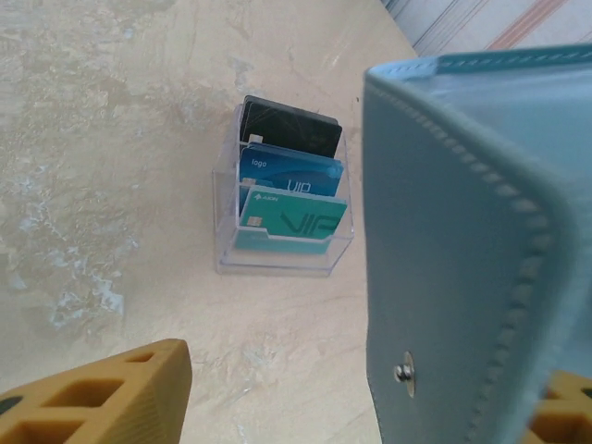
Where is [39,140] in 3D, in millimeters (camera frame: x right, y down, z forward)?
(-185, -58, 261)

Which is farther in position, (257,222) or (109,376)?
(257,222)

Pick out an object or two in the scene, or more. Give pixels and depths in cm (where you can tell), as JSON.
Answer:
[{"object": "teal credit card", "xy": [290, 225], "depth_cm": 29.3}, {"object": "clear plastic stand", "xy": [277, 258]}]

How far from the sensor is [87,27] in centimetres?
32.5

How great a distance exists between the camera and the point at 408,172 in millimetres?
74

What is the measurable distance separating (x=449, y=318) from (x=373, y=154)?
0.163ft

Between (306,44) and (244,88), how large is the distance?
149 millimetres

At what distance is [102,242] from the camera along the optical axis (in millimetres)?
250

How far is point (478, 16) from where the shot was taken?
59.8 cm

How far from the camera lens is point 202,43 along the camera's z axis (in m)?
0.386

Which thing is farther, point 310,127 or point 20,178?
point 310,127

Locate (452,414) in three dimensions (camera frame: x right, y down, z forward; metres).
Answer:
(0.029, 0.035, 0.064)

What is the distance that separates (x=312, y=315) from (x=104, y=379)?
0.242 metres

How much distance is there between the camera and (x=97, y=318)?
0.228 m

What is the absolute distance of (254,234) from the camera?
28.1 centimetres

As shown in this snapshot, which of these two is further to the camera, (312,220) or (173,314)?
(312,220)

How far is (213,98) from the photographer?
1.174ft

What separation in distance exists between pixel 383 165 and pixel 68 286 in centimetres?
22.4
